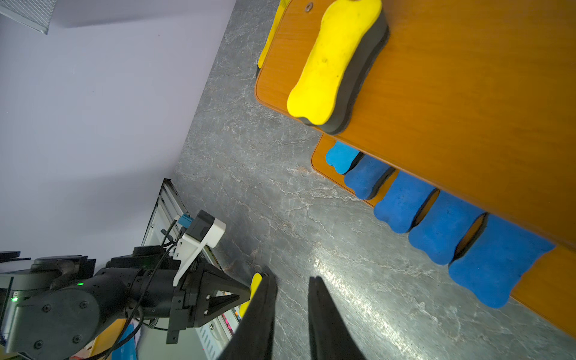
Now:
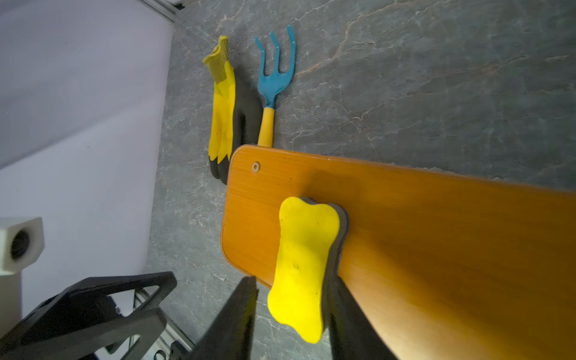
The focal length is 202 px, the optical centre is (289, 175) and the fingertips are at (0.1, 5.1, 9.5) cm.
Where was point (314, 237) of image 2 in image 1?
[351, 27]
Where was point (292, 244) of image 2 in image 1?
[327, 41]
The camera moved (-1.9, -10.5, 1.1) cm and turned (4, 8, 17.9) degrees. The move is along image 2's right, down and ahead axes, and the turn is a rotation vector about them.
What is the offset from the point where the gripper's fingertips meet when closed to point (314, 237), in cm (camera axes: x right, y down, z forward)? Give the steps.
In image 1: (351, 27)
Lens distortion: small
Without the rotation = (351, 27) rotated by (-4, -8, -17.9) degrees = (277, 43)
Shift in y = 43 - 237 = -194 px
Pixels from centre = 43 - 175 = -132 px
Depth = (focal length * move down - pixels from centre * move ahead) / shift = (202 * (-10.5) - (-132) * 1.1) / (-194) = (-2121 - (-145.2)) / (-194) = -1975.8 / (-194) = 10.2 cm
Right of the camera ≈ 1.3 cm
Down from the camera ≈ 2.9 cm
Offset = (right, down, depth) - fingertips = (1.3, 2.9, 10.2) - (0.1, 5.1, 9.5) = (1.2, -2.2, 0.7) cm
Between the fingers? no
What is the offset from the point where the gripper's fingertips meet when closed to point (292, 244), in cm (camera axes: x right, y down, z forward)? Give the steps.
In image 1: (327, 41)
Lens distortion: small
Without the rotation = (327, 41) rotated by (-4, -8, -17.9) degrees = (259, 60)
Shift in y = 60 - 244 = -184 px
Pixels from centre = 60 - 175 = -115 px
Depth = (focal length * move down - pixels from centre * move ahead) / shift = (202 * (-10.5) - (-115) * 1.1) / (-184) = (-2121 - (-126.5)) / (-184) = -1994.5 / (-184) = 10.8 cm
Right of the camera ≈ 0.2 cm
Down from the camera ≈ 3.5 cm
Offset = (right, down, depth) - fingertips = (0.2, 3.5, 10.8) - (0.1, 5.1, 9.5) = (0.1, -1.6, 1.3) cm
Between the fingers? no
